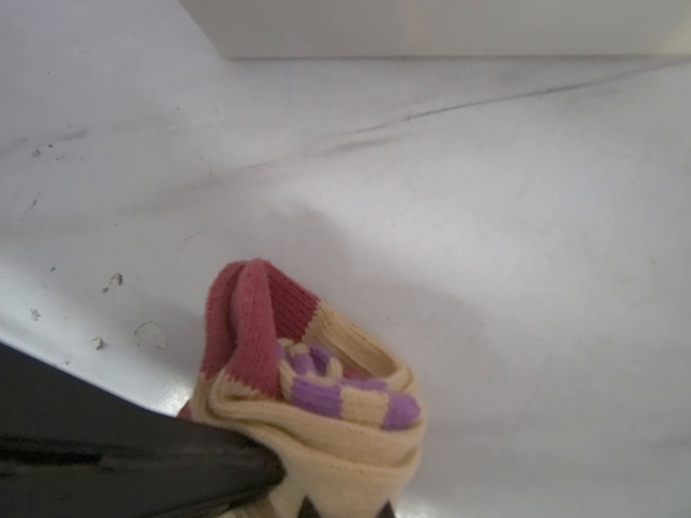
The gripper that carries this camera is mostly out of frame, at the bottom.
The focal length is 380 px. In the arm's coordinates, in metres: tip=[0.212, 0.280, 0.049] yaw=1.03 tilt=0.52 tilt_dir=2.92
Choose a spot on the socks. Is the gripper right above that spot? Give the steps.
Socks: pixel (312, 424)
Where the gripper would land: (337, 516)
Error right in the picture ≈ -0.002 m
Error up in the picture ≈ 0.025 m
Picture right, in the arm's axes = (cos(yaw), sin(yaw)) = (cos(1.03), sin(1.03)) = (0.515, 0.857)
Picture up, in the arm's axes = (-sin(yaw), cos(yaw)) = (-0.857, 0.515)
Move = error right × picture right + error up × picture up = -0.002 × (0.515, 0.857) + 0.025 × (-0.857, 0.515) = (-0.022, 0.011) m
Target = tip + move = (0.212, 0.280) + (-0.022, 0.011) = (0.190, 0.291) m
Length of the move = √((-0.022)² + 0.011²) = 0.025 m
Lined up (within 0.02 m)? 0.025 ≥ 0.02, so no
